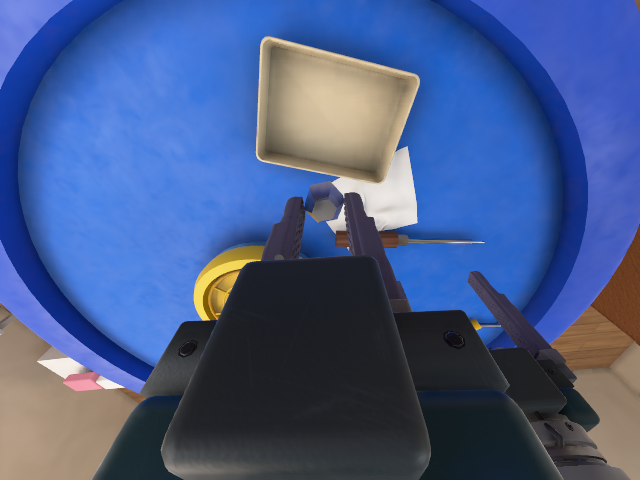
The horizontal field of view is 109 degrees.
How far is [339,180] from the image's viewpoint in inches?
14.61

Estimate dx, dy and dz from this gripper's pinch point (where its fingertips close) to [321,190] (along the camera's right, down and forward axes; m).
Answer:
(-0.002, -0.009, -0.009)

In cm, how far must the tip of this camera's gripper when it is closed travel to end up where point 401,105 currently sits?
22.3

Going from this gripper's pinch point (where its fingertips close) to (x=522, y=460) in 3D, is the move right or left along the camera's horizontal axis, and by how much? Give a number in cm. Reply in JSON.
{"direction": "right", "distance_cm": 3.0}

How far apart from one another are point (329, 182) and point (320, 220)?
29 mm

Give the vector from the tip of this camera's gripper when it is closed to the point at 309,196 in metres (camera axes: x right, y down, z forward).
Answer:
(-0.010, -0.005, -0.006)

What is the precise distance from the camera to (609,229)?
0.370 metres

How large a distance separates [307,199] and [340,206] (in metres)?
0.024

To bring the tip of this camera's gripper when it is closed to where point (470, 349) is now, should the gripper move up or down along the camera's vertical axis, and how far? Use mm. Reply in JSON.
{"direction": "down", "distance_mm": 51}

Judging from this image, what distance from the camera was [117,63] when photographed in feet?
0.944

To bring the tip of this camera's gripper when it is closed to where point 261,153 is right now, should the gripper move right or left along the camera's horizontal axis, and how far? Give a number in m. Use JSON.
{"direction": "left", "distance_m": 0.084}

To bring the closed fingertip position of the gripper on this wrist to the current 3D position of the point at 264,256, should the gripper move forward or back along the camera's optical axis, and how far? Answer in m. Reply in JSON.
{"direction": "back", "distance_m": 0.060}

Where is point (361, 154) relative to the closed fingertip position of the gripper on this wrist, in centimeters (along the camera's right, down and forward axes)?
(6.0, -10.4, 17.9)

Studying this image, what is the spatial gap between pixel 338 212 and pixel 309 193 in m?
0.025

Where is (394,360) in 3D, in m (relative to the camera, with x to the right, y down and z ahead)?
(0.010, 0.017, 0.031)

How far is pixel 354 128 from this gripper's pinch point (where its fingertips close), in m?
0.214

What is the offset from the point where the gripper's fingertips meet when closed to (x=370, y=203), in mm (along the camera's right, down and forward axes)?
(84, -37, 224)

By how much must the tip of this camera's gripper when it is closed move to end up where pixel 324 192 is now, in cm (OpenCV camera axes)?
(0.0, -0.7, -1.0)

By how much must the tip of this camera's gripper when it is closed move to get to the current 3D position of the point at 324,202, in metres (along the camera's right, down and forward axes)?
(0.000, 0.000, -0.011)

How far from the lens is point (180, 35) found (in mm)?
273
